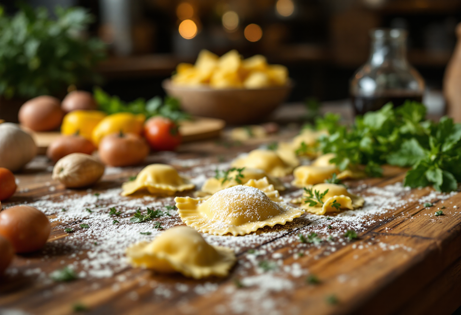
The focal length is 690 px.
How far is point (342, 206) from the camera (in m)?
0.694
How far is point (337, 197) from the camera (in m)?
0.686
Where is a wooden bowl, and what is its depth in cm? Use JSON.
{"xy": [229, 101], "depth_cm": 104.3}
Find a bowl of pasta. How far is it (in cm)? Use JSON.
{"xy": [229, 87], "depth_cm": 103.4}
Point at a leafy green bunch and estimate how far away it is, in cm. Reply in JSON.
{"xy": [141, 106], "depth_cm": 99.2}
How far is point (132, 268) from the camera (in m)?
0.592
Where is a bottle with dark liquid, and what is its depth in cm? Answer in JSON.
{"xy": [385, 74], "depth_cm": 93.0}
